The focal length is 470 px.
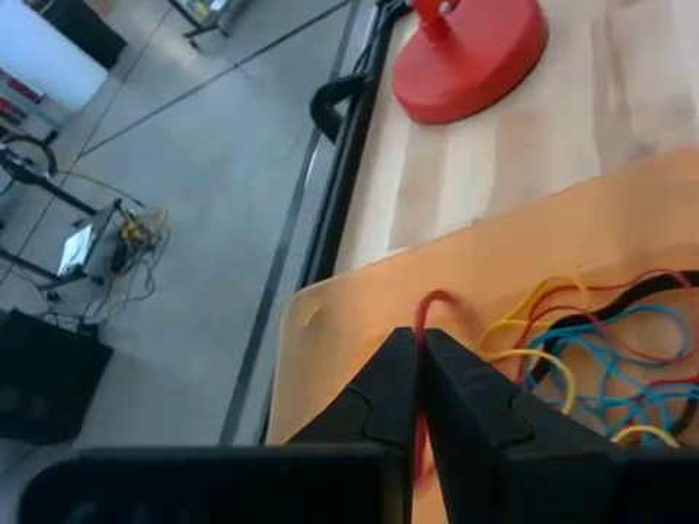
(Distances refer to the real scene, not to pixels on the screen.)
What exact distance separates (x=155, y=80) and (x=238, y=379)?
11.708ft

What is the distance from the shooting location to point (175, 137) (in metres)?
3.305

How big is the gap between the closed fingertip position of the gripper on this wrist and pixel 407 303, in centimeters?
20.4

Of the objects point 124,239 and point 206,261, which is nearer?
point 206,261

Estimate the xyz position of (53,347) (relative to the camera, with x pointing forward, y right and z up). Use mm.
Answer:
(2172, -1324, -382)

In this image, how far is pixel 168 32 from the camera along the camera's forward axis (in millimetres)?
4757

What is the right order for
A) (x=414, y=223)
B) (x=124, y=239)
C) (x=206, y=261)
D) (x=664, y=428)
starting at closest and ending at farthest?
1. (x=664, y=428)
2. (x=414, y=223)
3. (x=206, y=261)
4. (x=124, y=239)

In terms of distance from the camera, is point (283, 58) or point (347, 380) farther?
point (283, 58)

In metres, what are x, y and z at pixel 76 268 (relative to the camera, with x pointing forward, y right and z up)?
(2.787, -1.564, -0.038)

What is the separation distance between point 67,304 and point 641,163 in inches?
130.63

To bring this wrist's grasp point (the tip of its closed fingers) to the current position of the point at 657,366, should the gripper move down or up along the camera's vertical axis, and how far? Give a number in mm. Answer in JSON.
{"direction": "down", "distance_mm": 30}

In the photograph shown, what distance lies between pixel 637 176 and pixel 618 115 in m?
0.121

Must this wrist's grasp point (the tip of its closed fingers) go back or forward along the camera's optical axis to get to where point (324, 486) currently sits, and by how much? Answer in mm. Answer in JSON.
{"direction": "back", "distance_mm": 74}

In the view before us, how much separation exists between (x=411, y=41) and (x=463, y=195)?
0.658 feet

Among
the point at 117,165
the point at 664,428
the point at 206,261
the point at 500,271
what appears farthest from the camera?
the point at 117,165

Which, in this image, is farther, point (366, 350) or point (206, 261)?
point (206, 261)

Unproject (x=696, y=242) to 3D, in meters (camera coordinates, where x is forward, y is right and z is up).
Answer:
(0.233, 0.181, 0.010)

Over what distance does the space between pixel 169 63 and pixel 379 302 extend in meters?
4.658

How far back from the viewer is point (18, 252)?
3.839 meters

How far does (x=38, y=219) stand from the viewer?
395.1cm

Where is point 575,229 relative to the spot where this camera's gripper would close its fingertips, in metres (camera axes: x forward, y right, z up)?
(0.133, 0.103, 0.037)

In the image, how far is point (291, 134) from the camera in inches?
93.20

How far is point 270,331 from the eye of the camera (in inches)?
68.57

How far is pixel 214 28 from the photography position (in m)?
3.772

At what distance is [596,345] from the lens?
23.8 centimetres

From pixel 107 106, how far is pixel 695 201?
542.5cm

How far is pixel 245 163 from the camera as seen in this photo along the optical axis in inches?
98.58
